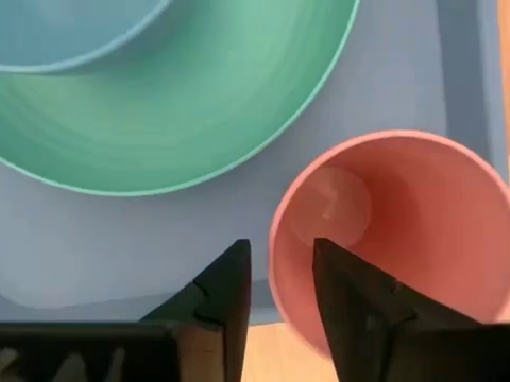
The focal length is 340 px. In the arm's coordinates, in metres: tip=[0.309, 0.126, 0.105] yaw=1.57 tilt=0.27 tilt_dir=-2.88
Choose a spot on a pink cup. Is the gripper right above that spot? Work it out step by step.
Pink cup: pixel (405, 239)
Going straight down, the gripper lands at: (276, 206)
Offset right in the picture ≈ 0.057 m
Offset up in the picture ≈ -0.007 m
Picture right, in the arm's axes = (cos(yaw), sin(yaw)) = (cos(1.57), sin(1.57)) = (0.001, 1.000)
Picture up, in the arm's axes = (-sin(yaw), cos(yaw)) = (-1.000, 0.001)
Move = offset right × picture right + offset up × picture up = 0.057 × (0.001, 1.000) + (-0.007) × (-1.000, 0.001) = (0.007, 0.057) m
New position = tip + move = (0.309, 0.126) + (0.007, 0.057) = (0.316, 0.183) m
Distance to move = √(0.007² + 0.057²) = 0.057 m
Lined up (within 0.02 m)? 0.057 ≥ 0.02, so no
